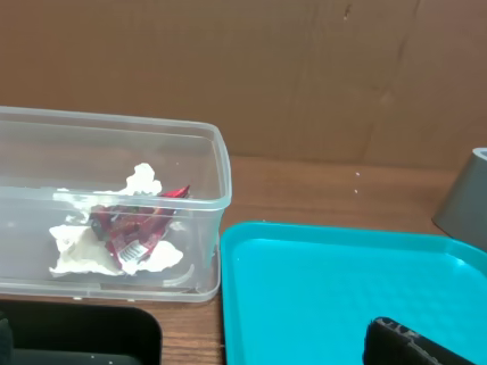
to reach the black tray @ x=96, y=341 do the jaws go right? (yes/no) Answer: No
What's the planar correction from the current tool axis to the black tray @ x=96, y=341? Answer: Left by 6.8 centimeters, down by 13.8 centimeters
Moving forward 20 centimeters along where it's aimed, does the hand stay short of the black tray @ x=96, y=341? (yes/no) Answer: No
